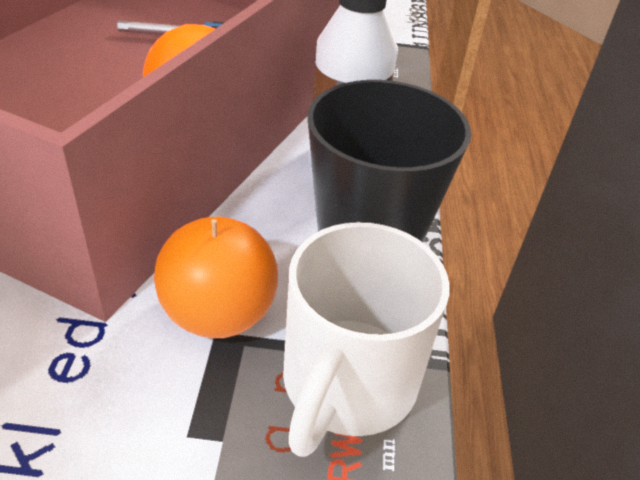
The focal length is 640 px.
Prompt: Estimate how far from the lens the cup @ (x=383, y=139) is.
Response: The scene depth at the cup @ (x=383, y=139) is 40.3 centimetres.

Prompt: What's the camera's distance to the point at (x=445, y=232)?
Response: The range from the camera to the point at (x=445, y=232) is 183.4 centimetres.

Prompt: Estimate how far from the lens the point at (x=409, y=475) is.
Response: The camera is separated from the point at (x=409, y=475) by 30.6 centimetres.

